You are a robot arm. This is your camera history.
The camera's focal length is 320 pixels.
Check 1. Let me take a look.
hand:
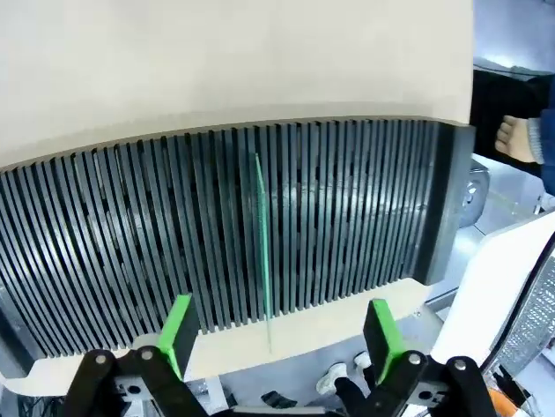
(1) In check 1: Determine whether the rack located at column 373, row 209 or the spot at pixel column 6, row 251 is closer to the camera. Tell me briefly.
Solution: The spot at pixel column 6, row 251 is in front.
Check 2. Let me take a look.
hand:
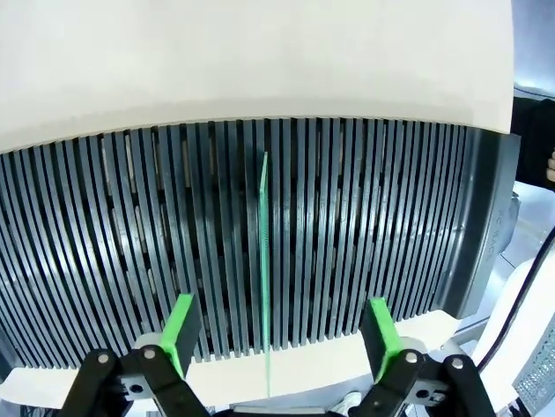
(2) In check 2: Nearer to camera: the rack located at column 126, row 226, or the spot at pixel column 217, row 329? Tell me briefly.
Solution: the rack located at column 126, row 226
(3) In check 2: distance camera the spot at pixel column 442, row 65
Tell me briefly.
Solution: 8 inches from the camera.
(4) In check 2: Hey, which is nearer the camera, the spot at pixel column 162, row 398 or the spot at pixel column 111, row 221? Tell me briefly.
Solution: Closer: the spot at pixel column 162, row 398
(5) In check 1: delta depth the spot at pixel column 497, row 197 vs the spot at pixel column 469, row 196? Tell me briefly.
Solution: About 12 inches further away.
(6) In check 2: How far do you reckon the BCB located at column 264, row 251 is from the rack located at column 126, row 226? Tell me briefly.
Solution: Roughly 3 inches in a straight line.
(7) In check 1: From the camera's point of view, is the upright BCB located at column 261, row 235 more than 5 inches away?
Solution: Yes
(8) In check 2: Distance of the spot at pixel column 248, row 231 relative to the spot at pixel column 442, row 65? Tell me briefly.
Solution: It's about 8 inches.
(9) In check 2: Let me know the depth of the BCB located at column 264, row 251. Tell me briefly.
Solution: Roughly 8 inches from the viewpoint.
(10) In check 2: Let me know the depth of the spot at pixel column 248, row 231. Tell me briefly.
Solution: Looks like 8 inches.
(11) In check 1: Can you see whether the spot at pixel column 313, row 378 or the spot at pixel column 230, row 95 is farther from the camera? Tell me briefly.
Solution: The spot at pixel column 313, row 378, by depth.
